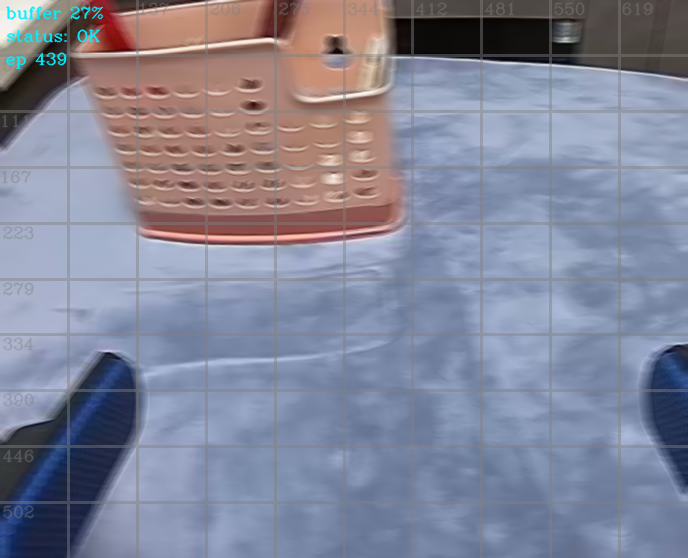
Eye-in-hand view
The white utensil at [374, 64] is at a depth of 37 cm.
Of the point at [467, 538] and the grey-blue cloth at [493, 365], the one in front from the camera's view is the point at [467, 538].
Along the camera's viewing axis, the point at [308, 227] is 41 cm out.
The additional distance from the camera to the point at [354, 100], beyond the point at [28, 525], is 26 cm.
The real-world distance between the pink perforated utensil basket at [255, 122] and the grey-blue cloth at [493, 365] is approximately 19 cm.
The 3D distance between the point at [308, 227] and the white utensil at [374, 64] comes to 11 cm.
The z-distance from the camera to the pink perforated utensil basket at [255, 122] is 35 cm.
